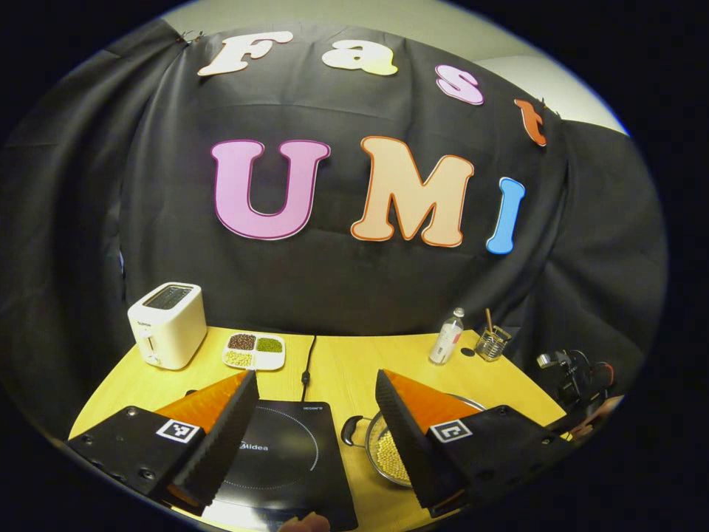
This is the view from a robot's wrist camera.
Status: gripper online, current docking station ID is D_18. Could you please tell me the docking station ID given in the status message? D_18
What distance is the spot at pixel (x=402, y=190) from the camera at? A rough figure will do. About 558 mm
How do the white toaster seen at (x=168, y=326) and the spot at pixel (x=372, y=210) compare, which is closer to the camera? The white toaster seen at (x=168, y=326)
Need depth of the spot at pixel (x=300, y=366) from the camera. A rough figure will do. About 487 mm
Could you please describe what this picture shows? A fisheye view shows a two-jawed gripper over a wooden table with a toaster, a divided tray, a black cooktop, a pan and a bottle, in front of a black curtain with colourful letters reading "Fast UMI".
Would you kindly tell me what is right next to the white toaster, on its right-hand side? A white divided tray holding small piles of food is next to the toaster.
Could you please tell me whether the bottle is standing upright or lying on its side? The bottle is standing upright.
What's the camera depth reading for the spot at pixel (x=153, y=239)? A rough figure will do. About 470 mm
